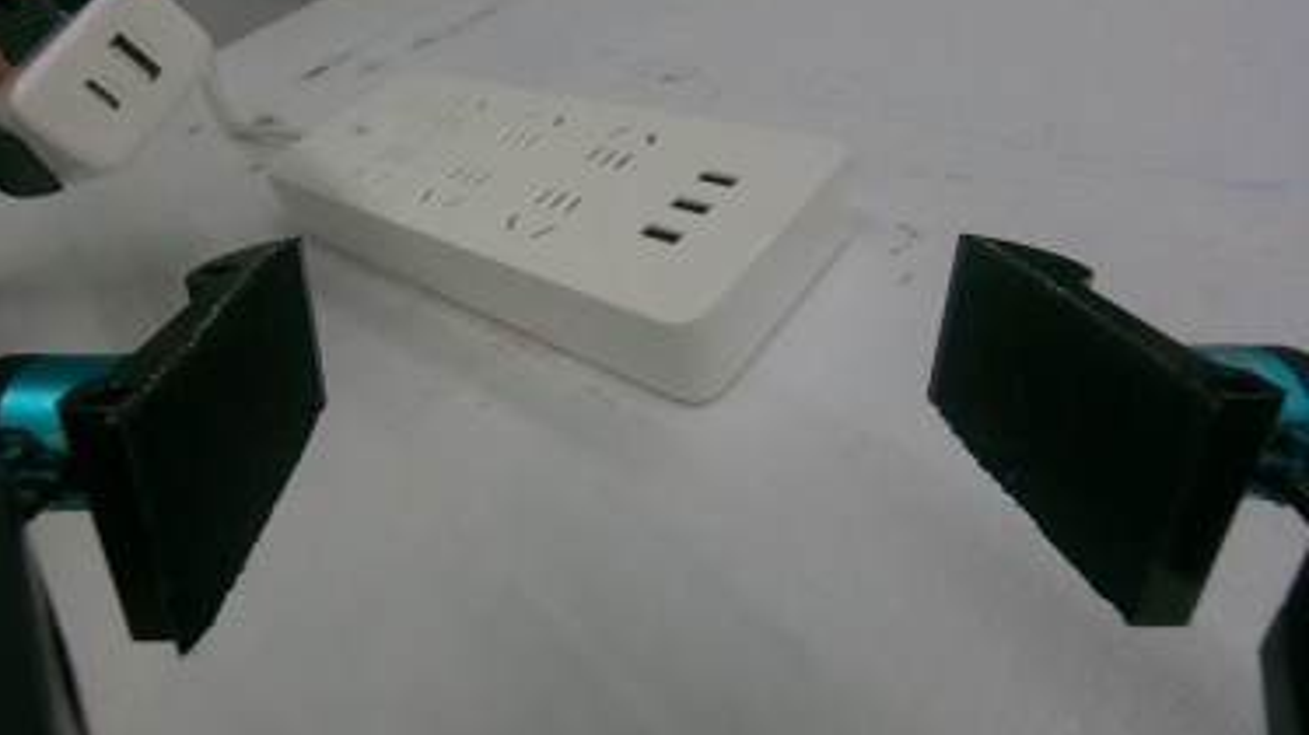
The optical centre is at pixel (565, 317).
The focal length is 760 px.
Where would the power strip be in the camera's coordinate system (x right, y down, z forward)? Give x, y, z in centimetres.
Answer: 1.9, -2.5, 21.4
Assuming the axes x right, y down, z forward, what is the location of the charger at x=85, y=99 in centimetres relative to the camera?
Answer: -11.2, -5.1, 17.6
